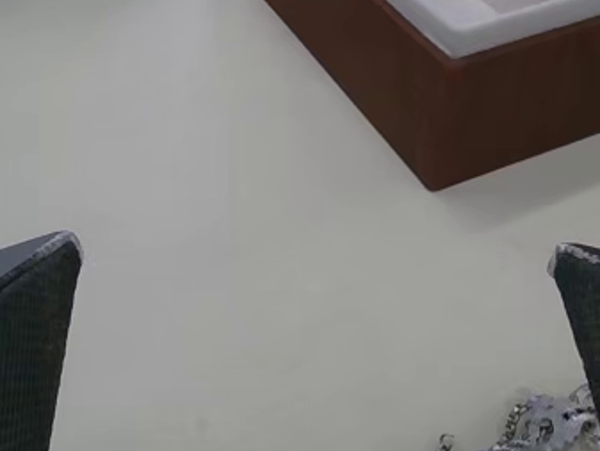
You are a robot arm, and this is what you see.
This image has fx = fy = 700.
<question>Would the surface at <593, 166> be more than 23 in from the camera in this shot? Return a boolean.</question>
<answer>false</answer>
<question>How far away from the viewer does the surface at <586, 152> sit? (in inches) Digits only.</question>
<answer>9.7</answer>
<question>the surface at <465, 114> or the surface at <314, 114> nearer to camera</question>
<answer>surface at <465, 114></answer>
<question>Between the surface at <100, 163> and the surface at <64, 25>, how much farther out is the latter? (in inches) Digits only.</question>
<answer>2.6</answer>
